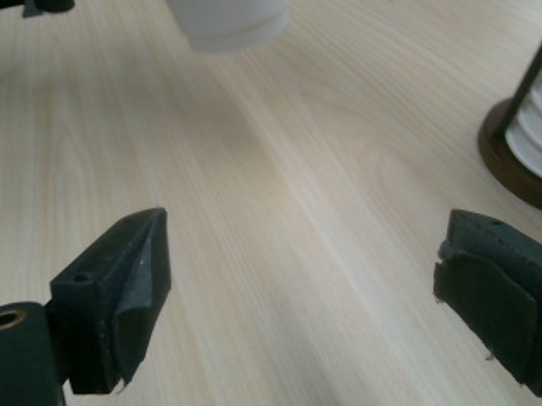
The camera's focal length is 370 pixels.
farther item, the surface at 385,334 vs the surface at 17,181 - The surface at 17,181.
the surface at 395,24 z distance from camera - 35 cm.
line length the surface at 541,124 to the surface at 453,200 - 6 cm.
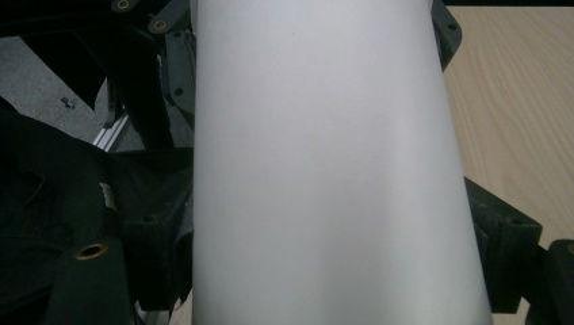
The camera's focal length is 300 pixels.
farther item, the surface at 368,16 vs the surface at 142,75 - The surface at 142,75.
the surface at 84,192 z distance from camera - 30 cm.
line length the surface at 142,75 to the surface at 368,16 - 40 cm.
